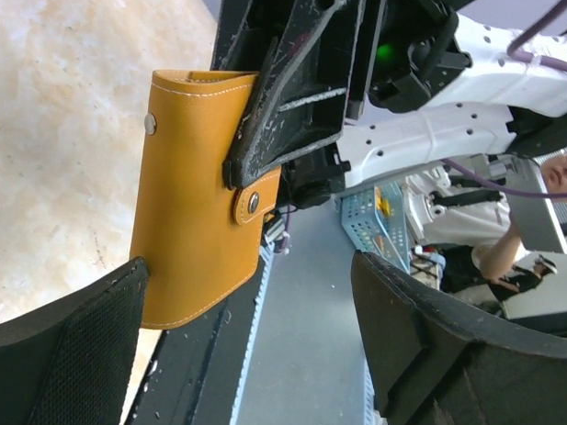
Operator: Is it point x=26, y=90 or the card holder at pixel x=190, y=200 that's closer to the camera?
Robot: The nearer one is the card holder at pixel x=190, y=200.
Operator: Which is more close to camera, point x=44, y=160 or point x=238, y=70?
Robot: Should be point x=238, y=70.
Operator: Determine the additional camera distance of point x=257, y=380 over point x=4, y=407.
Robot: Around 40.6 cm, I think.
